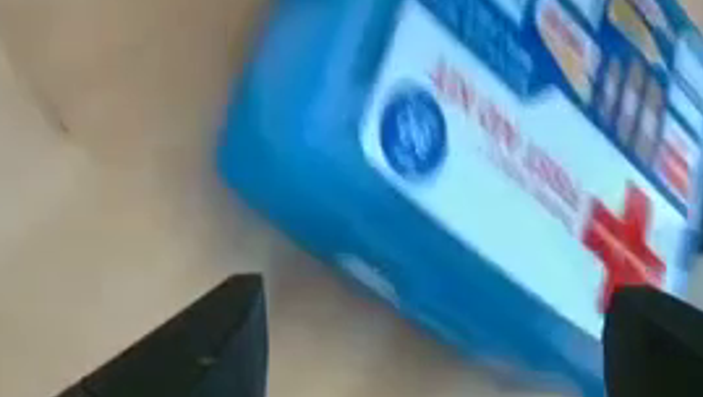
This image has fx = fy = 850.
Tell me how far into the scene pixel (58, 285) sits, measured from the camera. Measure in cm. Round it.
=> 20 cm
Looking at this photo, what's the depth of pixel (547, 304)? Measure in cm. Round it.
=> 22 cm
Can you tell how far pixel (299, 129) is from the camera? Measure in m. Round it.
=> 0.19 m
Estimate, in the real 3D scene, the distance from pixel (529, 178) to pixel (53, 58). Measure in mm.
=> 121 mm
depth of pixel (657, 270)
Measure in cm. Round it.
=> 25 cm
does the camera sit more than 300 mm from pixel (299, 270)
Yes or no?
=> no
